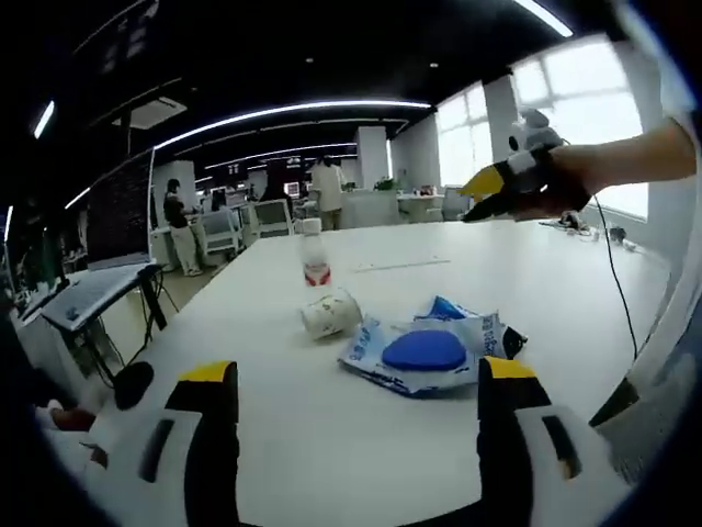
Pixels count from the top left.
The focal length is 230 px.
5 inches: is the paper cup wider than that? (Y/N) N
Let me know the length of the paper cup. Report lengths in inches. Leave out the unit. 3
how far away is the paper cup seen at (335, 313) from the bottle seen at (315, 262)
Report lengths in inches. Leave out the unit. 4
